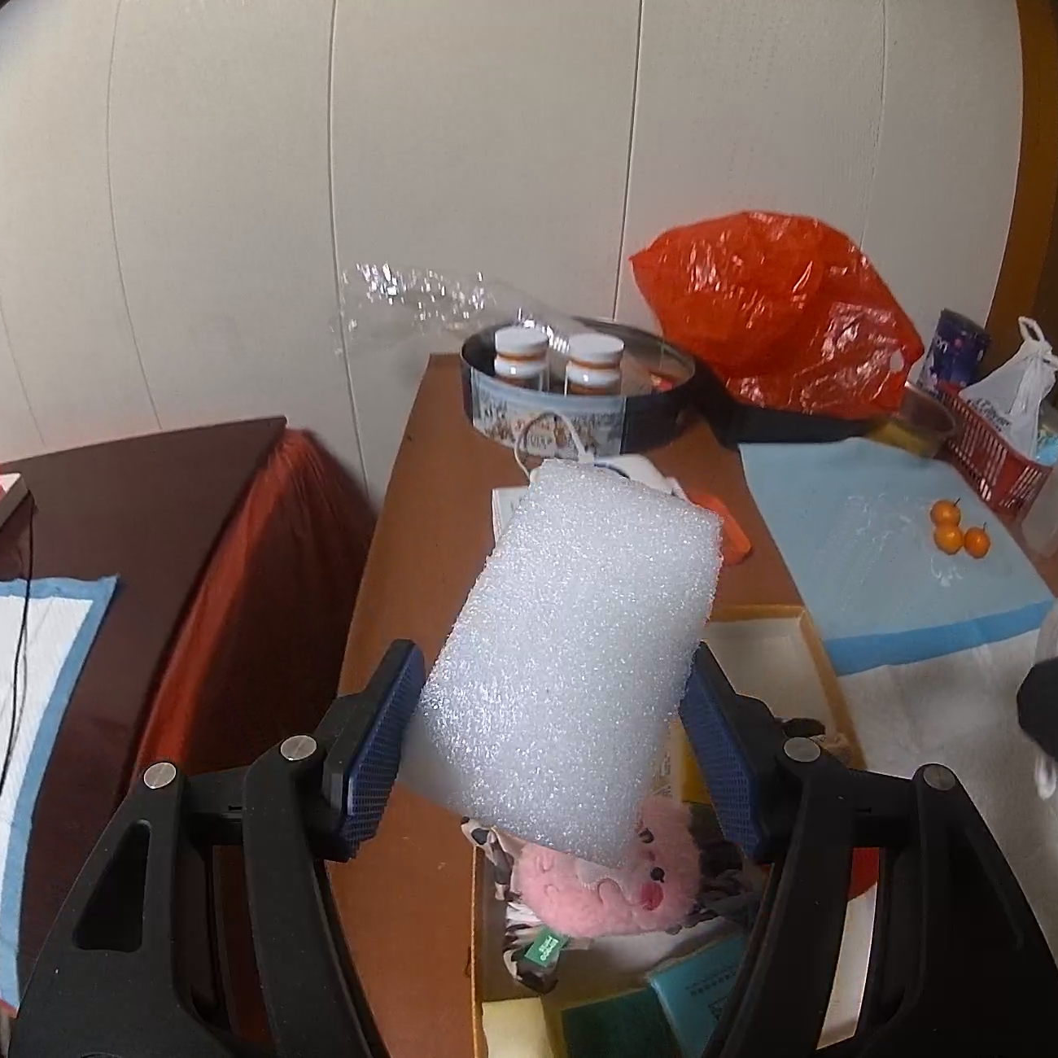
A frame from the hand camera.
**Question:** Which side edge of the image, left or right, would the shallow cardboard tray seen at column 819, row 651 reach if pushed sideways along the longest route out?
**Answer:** Left

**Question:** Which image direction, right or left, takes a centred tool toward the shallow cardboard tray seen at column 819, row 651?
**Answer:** Right

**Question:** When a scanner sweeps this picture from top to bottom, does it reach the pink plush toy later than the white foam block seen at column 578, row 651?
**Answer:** Yes

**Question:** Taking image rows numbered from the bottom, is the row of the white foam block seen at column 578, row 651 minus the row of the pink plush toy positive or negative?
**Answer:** Positive

